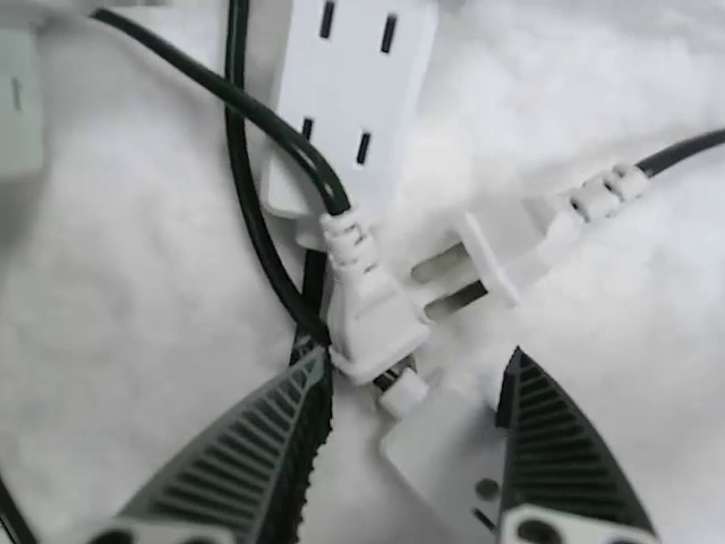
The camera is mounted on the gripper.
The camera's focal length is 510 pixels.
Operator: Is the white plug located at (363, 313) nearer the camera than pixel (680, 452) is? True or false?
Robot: True.
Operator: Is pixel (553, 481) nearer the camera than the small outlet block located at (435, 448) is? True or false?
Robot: True.
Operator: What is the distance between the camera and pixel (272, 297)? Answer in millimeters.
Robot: 120mm.
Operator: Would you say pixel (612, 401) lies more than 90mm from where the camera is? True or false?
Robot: True.
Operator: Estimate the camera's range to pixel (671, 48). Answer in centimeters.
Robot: 10.6cm.
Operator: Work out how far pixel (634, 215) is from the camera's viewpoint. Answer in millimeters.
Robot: 114mm.
